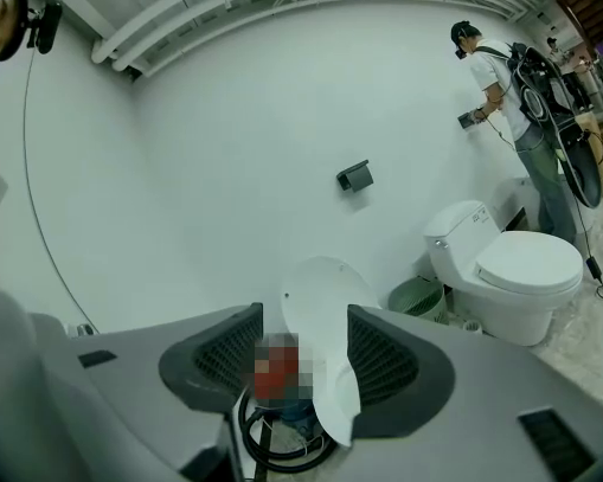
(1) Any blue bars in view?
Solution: no
